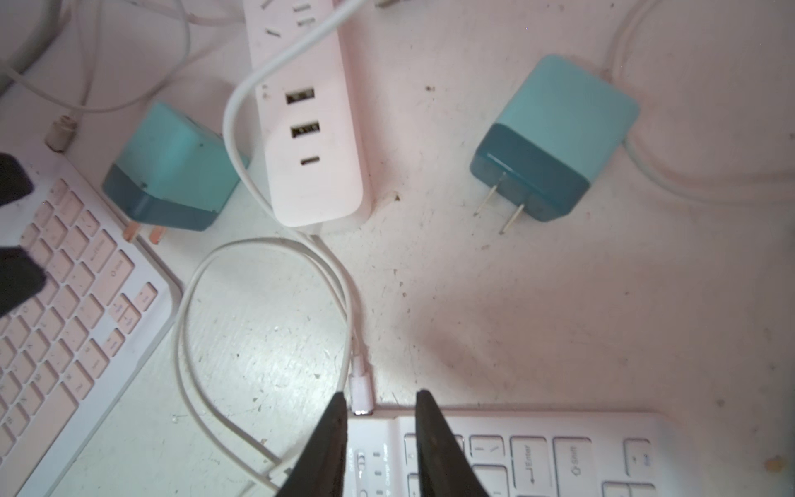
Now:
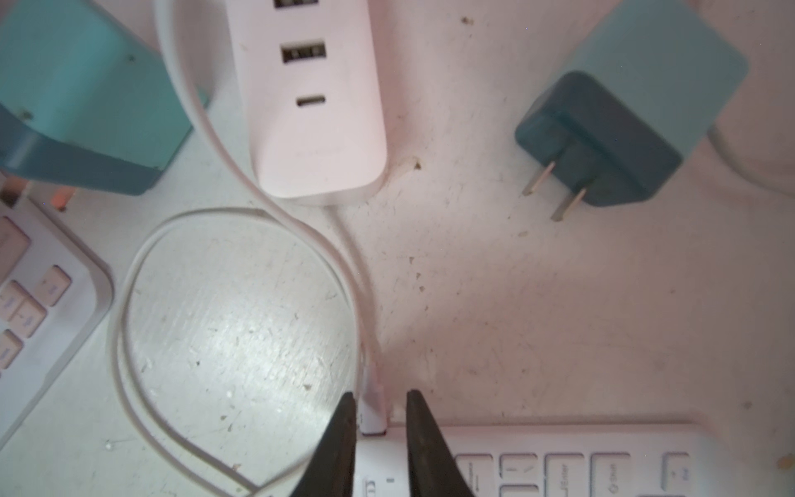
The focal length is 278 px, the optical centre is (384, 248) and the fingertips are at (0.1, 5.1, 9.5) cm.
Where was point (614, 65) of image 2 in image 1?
[526, 117]
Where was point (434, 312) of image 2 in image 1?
[415, 314]
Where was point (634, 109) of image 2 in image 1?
[544, 148]
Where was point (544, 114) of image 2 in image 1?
[479, 155]
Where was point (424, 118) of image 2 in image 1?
[400, 162]
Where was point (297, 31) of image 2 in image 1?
[301, 116]
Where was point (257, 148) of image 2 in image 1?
[275, 194]
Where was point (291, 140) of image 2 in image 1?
[298, 187]
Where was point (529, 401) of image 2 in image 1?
[500, 390]
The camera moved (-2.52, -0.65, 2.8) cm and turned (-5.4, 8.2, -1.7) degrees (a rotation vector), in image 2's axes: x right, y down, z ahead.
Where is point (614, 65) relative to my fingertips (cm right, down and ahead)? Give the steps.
Match in image 1: (526, 117)
Lens distortion: small
Corrected for the turn = (526, 117) rotated by (5.4, -8.2, 1.7) degrees = (488, 97)
Shift in x = 488 - 614 = -126 px
Pixels from centre = 488 - 384 = 104 px
Depth = (focal length · move right - pixels from centre · move ahead) / shift = (278 · (-2.52) - 104 · 2.8) / (-126) = (-700.56 - 291.2) / (-126) = -991.76 / (-126) = 7.9 cm
Right of the camera ≈ 6.5 cm
Down from the camera ≈ -4.8 cm
From the fingertips = (right, down, depth) - fingertips = (6.5, -4.8, 7.9) - (0.1, 5.1, 9.5) = (6.4, -9.9, -1.6) cm
Between the fingers? no
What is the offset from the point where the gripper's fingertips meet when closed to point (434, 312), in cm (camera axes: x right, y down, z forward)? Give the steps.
Match in image 1: (415, 314)
Lens distortion: small
Corrected for the turn = (415, 314) rotated by (5.4, -8.2, 1.7) degrees = (373, 287)
Shift in x = 373 - 434 = -61 px
Pixels from centre = 373 - 384 = -11 px
Depth = (focal length · move right - pixels from centre · move ahead) / shift = (278 · (-2.52) - (-11) · 2.8) / (-61) = (-700.56 - (-30.8)) / (-61) = -669.76 / (-61) = 11.0 cm
Right of the camera = (x - centre x) · depth / focal length = (434 - 384) · 11.0 / 278 = 2.0 cm
Down from the camera = (y - centre y) · depth / focal length = (312 - 248) · 11.0 / 278 = 2.5 cm
From the fingertips = (right, down, depth) - fingertips = (2.0, 2.5, 11.0) - (0.1, 5.1, 9.5) = (1.9, -2.6, 1.5) cm
Between the fingers? no
